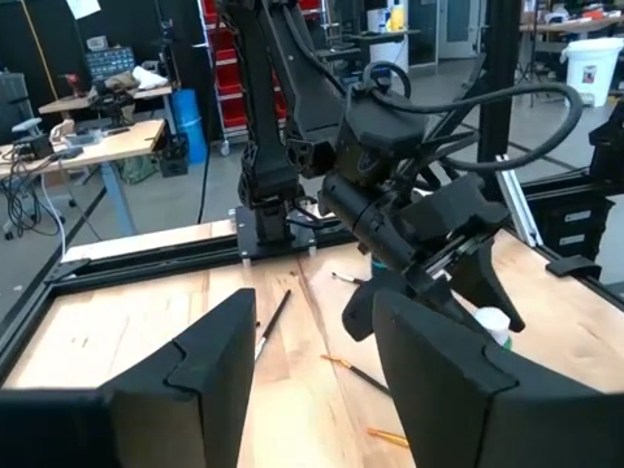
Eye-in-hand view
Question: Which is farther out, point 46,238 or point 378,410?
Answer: point 46,238

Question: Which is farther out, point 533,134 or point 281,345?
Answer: point 533,134

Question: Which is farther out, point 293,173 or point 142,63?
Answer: point 142,63

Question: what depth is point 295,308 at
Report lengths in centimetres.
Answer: 56

